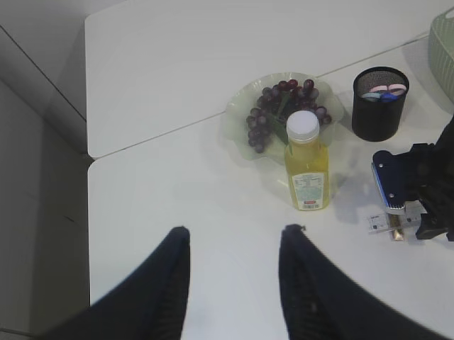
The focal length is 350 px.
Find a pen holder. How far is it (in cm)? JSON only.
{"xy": [376, 120], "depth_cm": 57.6}
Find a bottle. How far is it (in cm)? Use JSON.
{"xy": [306, 155], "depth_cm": 45.7}
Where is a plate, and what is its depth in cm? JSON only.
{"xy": [235, 127], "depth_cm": 67.4}
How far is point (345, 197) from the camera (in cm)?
58.0
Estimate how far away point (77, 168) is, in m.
1.519
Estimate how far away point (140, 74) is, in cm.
89.2
